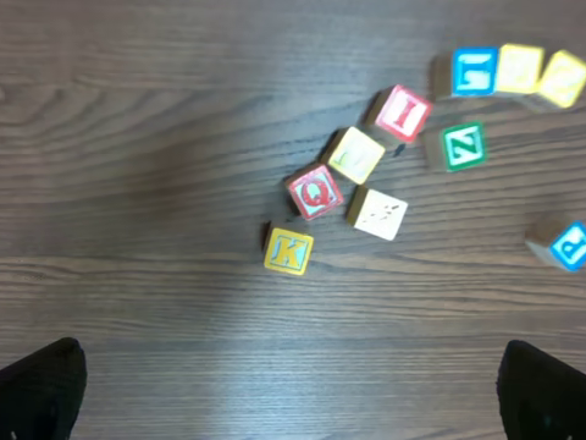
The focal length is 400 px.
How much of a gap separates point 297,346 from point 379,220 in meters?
0.127

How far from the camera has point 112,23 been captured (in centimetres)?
26.8

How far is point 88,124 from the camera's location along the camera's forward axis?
278 millimetres

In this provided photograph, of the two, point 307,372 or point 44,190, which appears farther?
point 307,372

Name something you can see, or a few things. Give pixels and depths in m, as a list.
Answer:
- cream block [379,213]: 0.281 m

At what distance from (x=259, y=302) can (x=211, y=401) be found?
3.78 inches

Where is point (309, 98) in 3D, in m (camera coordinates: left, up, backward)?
(-0.012, 0.089, -0.291)

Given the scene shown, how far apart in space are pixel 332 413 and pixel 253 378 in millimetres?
78

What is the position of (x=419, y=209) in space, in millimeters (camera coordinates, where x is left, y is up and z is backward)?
(-100, 8, -315)

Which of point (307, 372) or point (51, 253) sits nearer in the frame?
point (51, 253)

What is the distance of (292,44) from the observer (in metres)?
0.283

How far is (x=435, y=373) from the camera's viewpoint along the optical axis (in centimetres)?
34.5

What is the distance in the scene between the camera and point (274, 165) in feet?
0.976

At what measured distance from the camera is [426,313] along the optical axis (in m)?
0.333

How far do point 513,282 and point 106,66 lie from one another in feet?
1.180

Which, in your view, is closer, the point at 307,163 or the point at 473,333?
the point at 307,163

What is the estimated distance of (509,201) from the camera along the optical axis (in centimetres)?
32.1

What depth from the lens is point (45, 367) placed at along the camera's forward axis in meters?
0.078
